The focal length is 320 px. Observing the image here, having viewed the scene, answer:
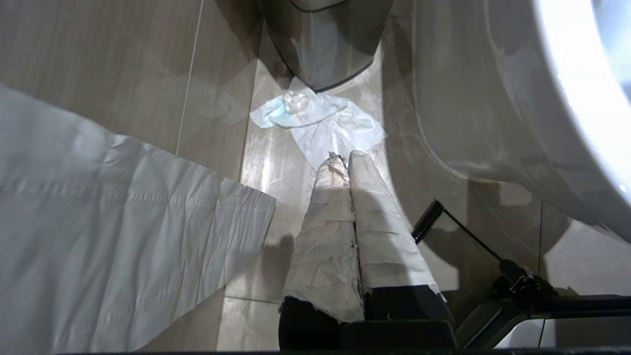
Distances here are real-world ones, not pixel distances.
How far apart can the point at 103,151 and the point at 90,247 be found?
0.123ft

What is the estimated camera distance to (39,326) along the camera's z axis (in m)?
0.104

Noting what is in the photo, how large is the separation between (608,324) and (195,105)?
0.589m

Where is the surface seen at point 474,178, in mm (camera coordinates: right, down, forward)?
(335, -12, 655)

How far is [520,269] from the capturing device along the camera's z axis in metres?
0.490

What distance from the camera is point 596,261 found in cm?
64.4

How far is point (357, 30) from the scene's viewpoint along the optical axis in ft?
1.632

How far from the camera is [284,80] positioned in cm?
69.1

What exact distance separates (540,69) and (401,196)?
434 mm

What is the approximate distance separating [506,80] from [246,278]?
56.0 cm

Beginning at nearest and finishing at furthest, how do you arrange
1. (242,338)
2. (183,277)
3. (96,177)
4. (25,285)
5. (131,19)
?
(25,285) → (96,177) → (183,277) → (131,19) → (242,338)

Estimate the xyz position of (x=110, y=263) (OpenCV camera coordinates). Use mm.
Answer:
(-87, 34, 136)

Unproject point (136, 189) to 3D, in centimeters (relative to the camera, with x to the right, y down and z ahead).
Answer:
(-8.2, 0.2, 14.7)

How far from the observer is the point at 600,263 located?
0.643m

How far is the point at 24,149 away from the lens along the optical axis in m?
0.089

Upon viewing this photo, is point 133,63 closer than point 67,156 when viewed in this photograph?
No

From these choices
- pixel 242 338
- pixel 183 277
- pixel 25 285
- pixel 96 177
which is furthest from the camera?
pixel 242 338

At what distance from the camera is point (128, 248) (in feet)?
0.486

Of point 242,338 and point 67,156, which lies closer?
point 67,156

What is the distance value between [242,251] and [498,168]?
42.4 cm

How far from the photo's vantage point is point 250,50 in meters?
0.642

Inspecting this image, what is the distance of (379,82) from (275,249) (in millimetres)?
421

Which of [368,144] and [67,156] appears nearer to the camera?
[67,156]
